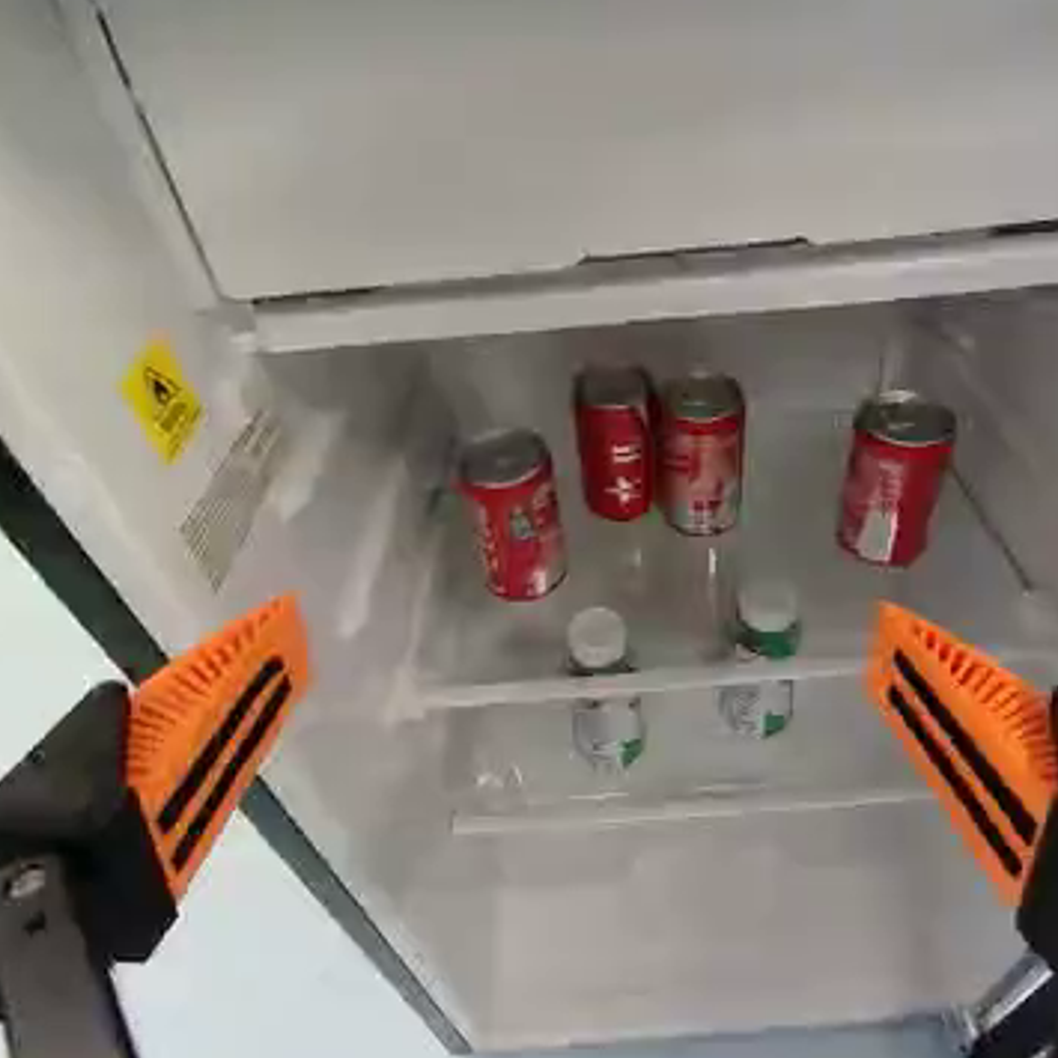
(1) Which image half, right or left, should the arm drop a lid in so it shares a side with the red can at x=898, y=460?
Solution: Right.
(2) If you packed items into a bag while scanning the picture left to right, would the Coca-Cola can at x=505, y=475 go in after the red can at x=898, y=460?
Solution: No.
